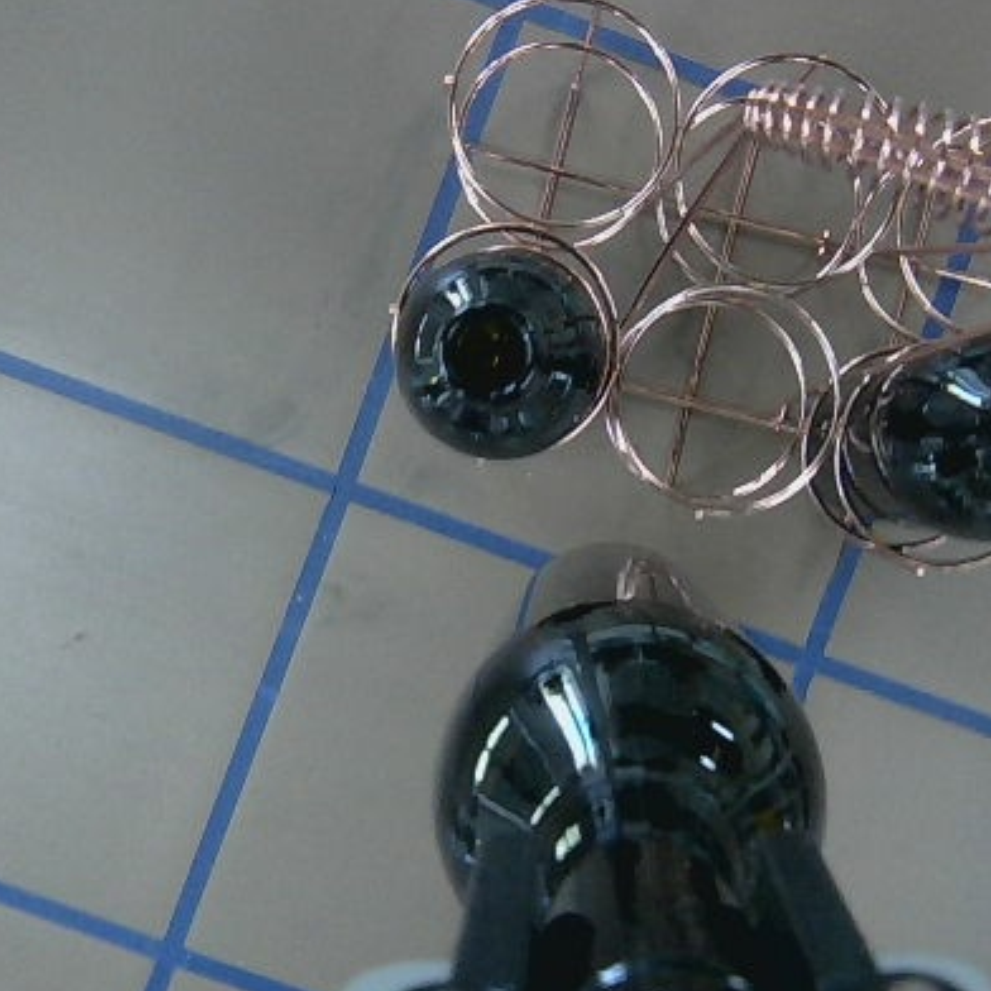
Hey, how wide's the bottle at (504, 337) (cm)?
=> 7.3
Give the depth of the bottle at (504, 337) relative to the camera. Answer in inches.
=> 11.8
